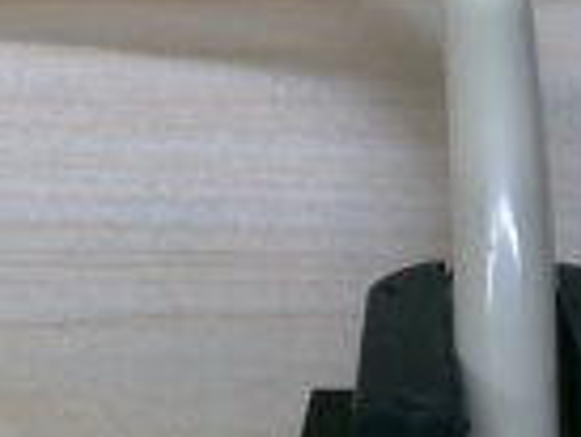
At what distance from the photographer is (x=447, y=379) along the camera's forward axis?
0.247ft

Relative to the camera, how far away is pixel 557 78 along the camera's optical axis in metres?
0.126

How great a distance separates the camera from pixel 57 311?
123 mm

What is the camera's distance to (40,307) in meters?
0.123

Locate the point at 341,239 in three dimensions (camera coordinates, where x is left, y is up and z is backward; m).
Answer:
(-0.007, -0.003, -0.122)

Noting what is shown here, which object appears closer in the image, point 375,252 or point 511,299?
point 511,299

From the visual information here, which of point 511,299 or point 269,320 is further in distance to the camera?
point 269,320

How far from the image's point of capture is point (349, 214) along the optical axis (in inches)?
4.84

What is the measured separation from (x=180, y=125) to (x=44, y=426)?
0.043 m

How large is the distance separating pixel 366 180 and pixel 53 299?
0.143ft

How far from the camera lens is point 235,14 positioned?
136 millimetres

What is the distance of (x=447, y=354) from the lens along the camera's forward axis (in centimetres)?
8.1

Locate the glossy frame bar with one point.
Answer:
(485, 44)

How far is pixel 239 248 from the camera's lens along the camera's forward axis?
123mm

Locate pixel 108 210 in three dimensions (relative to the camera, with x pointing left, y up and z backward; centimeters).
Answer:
(2.4, 0.1, -12.7)

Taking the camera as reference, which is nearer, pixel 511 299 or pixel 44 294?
pixel 511 299

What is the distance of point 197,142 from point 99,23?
2.4 centimetres
